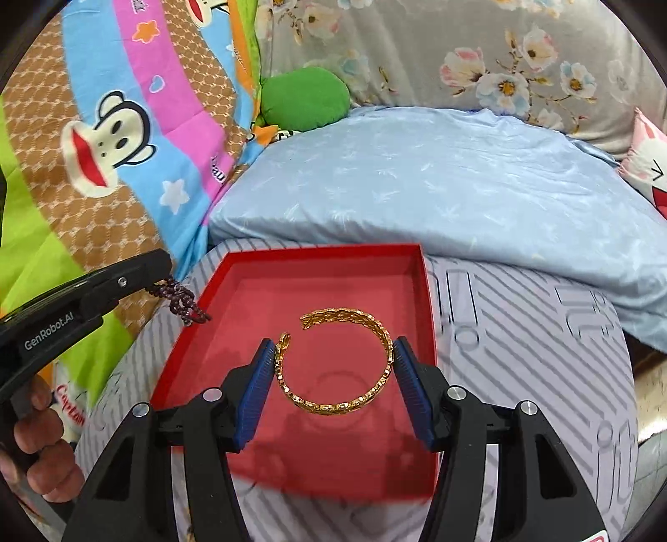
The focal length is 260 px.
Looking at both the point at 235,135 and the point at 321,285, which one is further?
the point at 235,135

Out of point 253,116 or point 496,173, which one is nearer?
point 496,173

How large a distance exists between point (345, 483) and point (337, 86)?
3.599 feet

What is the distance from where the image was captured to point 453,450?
0.051 m

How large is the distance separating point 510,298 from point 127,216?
0.536 metres

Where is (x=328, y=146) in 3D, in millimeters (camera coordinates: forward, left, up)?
(596, 15, 340)

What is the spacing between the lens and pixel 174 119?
371 millimetres

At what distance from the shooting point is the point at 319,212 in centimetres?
36.4

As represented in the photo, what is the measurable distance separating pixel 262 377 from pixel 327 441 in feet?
0.432

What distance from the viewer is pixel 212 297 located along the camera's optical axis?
0.283m

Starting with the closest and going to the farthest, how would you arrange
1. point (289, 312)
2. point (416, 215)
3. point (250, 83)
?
point (289, 312), point (416, 215), point (250, 83)

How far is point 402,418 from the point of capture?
18.7 cm

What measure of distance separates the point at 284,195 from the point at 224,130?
0.820 feet

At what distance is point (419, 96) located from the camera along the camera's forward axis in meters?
0.766

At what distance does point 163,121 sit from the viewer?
0.350 metres

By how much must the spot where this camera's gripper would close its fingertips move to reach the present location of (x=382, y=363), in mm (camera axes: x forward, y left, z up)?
(99, -44, -40)

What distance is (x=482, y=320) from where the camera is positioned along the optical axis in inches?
9.30

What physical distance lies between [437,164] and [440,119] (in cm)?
43.4

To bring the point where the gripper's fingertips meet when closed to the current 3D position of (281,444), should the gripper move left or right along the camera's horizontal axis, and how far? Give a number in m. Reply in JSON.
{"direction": "left", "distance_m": 0.047}

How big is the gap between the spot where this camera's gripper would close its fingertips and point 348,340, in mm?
127

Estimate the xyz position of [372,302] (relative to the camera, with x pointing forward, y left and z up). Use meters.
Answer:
(0.281, -0.041, -0.023)

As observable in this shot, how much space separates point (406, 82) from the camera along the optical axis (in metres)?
0.734

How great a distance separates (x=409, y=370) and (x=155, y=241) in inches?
16.00

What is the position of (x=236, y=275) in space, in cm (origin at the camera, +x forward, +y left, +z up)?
(33.3, 13.2, 0.7)

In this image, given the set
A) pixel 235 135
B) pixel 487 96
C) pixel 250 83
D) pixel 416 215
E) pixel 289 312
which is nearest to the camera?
pixel 289 312

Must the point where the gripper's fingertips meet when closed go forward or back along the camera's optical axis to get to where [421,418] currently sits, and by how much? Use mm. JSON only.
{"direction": "back", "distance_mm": 57}

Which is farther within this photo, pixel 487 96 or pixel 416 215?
pixel 487 96
